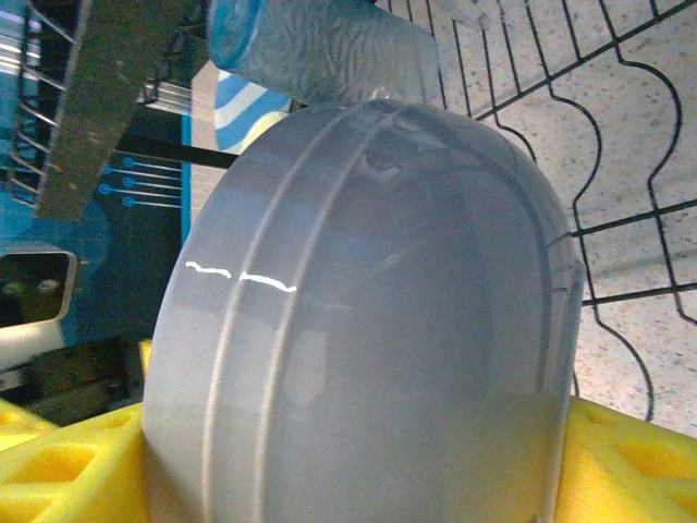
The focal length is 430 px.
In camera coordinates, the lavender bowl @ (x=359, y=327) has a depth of 6.4cm.
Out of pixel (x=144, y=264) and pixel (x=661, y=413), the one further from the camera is pixel (x=144, y=264).
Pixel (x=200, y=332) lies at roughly 6.9cm from the camera.
